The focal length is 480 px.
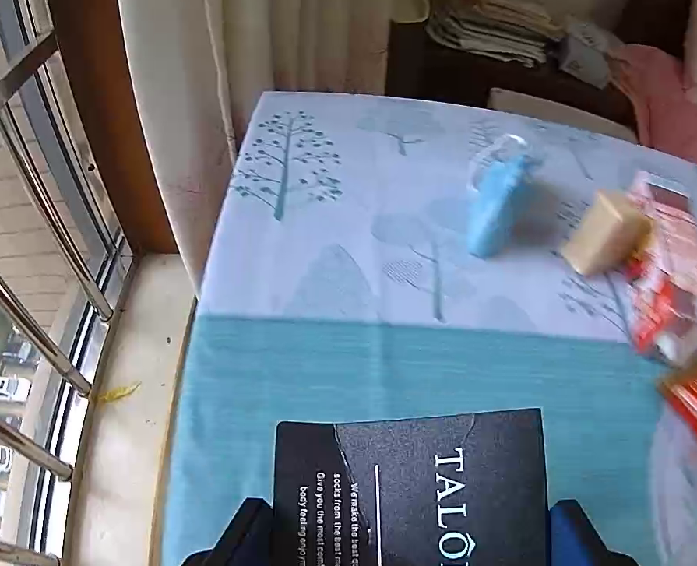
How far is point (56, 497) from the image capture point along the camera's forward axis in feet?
1.580

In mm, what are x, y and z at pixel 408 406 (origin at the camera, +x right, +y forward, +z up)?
(30, 232, -61)

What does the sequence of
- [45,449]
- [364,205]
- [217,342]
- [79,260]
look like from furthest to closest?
[79,260] → [45,449] → [364,205] → [217,342]

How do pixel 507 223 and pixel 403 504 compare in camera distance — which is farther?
pixel 507 223

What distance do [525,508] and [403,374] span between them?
0.500ft

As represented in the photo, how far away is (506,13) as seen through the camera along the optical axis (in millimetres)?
844

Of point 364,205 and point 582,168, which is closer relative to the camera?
point 364,205

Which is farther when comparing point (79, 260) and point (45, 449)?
point (79, 260)

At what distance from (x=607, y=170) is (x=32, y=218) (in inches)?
23.56

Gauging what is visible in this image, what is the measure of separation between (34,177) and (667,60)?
123.8cm

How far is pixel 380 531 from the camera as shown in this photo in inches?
3.67

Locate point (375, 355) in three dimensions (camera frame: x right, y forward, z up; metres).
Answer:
(0.014, 0.250, -0.038)

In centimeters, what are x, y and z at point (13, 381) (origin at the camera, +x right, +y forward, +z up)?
(-39.8, 45.6, -8.9)

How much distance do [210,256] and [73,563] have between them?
1.538 feet

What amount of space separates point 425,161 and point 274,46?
0.847 feet

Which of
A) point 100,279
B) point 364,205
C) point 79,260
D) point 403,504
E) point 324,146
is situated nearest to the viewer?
point 403,504

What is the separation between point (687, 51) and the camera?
0.834m

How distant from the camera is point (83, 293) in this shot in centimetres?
61.8

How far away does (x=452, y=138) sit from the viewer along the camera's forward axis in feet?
1.227

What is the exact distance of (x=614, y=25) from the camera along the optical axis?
3.429 ft

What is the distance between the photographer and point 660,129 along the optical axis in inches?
31.73

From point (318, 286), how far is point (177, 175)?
33.8 centimetres

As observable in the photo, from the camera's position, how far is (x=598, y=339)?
0.262 meters
